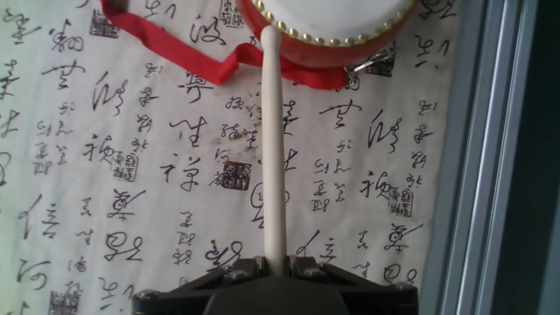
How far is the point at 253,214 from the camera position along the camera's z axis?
0.436m

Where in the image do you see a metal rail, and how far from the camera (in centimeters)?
[490, 157], 45.1 centimeters

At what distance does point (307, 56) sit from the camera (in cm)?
36.0

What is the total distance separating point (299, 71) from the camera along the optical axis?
42.2 cm

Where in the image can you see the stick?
[273,150]

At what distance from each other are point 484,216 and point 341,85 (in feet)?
0.722

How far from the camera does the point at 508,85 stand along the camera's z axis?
1.495 ft

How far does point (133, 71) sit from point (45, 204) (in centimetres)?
17.3

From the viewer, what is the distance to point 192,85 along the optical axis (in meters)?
0.436

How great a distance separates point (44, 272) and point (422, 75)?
46.7cm

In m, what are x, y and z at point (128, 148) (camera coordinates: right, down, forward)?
(-0.169, -0.006, 0.434)

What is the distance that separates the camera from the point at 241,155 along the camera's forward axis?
437 millimetres

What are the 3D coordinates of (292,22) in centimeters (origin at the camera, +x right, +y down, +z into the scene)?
(0.8, -11.0, 33.0)

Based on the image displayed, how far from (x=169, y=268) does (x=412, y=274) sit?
268mm

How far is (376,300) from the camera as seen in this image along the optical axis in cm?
11.7

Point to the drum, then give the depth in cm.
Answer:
(337, 25), 33.0 cm

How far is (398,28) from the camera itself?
1.161 ft
